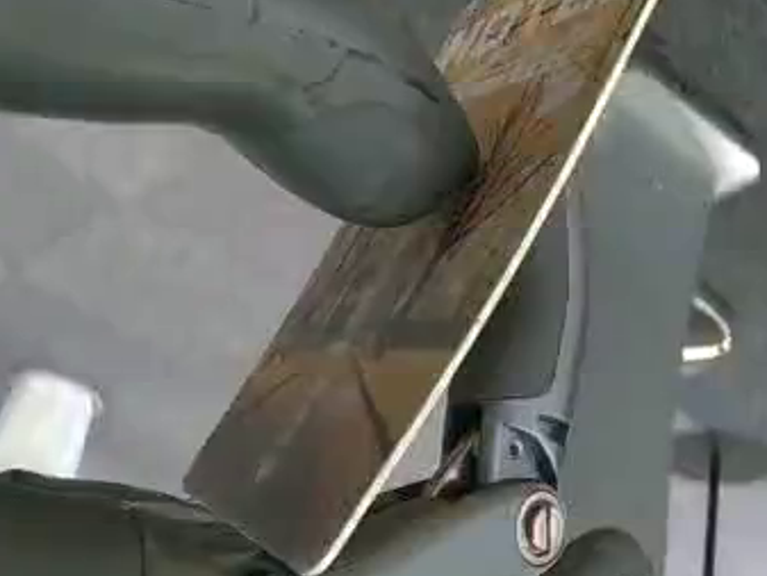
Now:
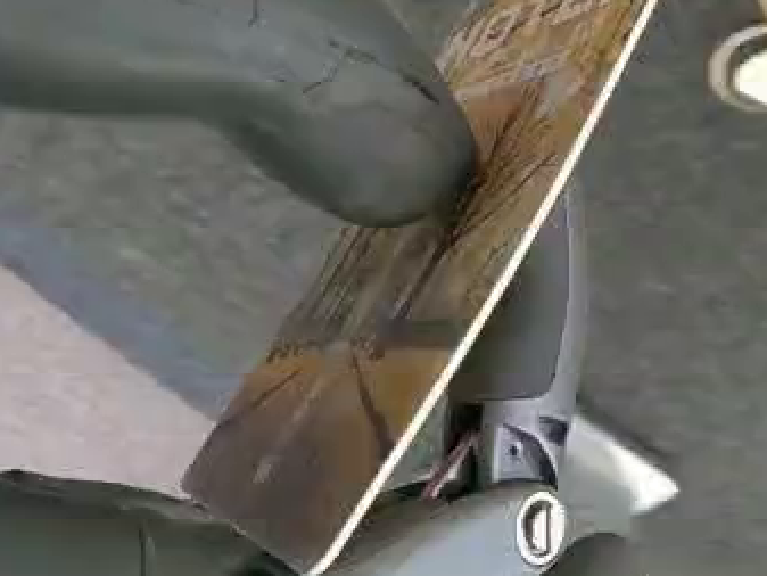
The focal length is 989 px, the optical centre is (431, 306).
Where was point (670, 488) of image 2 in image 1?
[755, 170]
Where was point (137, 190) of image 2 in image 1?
out of view
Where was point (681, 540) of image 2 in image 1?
[763, 232]
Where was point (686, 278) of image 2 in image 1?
out of view
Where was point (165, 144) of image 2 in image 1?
out of view
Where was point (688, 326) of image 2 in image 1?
out of view
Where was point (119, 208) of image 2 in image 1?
out of view
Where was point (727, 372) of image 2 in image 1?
out of view
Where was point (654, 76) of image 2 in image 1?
out of view
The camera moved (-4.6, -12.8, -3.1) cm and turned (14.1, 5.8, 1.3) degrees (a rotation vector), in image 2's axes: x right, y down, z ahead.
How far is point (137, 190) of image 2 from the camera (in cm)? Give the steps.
Match in image 1: out of view, so can't triangulate
Depth ~ 124.0 cm
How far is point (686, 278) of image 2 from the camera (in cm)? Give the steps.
Match in image 1: out of view, so can't triangulate
Depth ~ 127.0 cm
